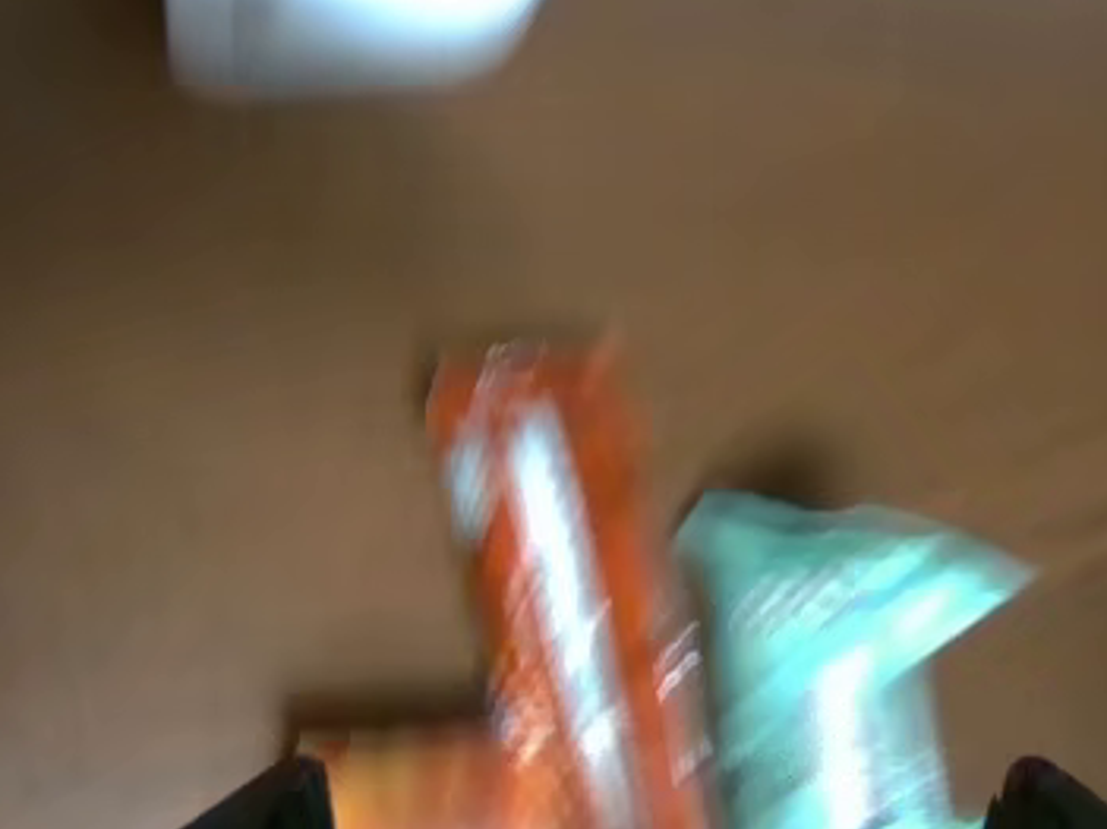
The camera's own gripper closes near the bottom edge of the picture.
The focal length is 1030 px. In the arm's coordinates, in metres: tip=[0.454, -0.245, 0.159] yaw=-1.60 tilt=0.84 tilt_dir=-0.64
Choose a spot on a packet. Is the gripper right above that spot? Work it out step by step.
Packet: pixel (594, 657)
Spot straight below the gripper: (264, 718)
Gap right in the image: about 0.070 m
Gap up in the image: about 0.015 m
Image right, in the arm's axes = (cos(yaw), sin(yaw)) = (cos(-1.60), sin(-1.60)) = (-0.029, -1.000)
Image up, in the arm's axes = (-sin(yaw), cos(yaw)) = (1.000, -0.029)
Move = gap right * image right + gap up * image up = 0.070 * (-0.029, -1.000) + 0.015 * (1.000, -0.029) = (0.013, -0.070) m
New position = tip + move = (0.454, -0.245) + (0.013, -0.070) = (0.467, -0.315) m
Distance to move = sqrt(0.013^2 + (-0.070)^2) = 0.071 m
Lined up (within 0.02 m)? 0.071 >= 0.02, so no
